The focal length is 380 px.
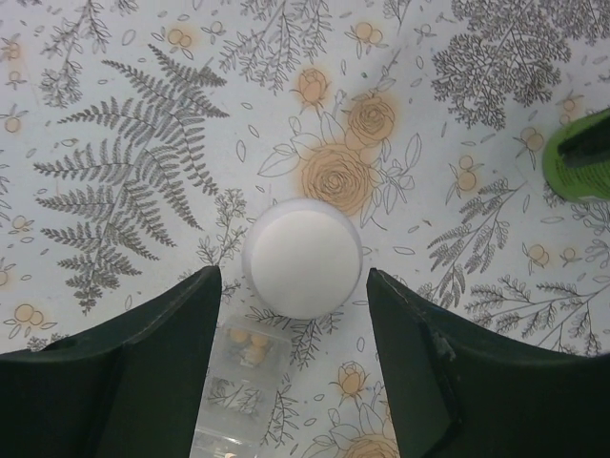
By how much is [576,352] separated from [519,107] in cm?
15.1

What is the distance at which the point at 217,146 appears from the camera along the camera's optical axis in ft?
0.704

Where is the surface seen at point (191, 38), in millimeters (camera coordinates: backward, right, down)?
(-213, -61, -111)

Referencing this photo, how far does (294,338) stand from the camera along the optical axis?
217 mm

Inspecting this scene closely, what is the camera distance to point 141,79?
0.699 feet

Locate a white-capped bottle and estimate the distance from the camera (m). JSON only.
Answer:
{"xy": [303, 258], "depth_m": 0.130}

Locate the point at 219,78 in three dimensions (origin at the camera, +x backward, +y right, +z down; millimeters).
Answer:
(-214, -45, -88)

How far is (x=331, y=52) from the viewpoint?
0.216m

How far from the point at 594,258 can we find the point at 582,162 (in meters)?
0.070

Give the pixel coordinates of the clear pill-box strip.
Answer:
(238, 386)

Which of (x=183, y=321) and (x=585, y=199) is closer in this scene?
(x=183, y=321)

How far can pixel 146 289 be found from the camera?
21.4 cm

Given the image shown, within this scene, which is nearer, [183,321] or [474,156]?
[183,321]

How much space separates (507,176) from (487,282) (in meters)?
0.064

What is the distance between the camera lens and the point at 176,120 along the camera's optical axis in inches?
8.42

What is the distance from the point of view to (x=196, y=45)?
21.4 centimetres

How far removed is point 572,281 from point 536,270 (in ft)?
0.078

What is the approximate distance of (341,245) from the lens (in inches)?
5.18
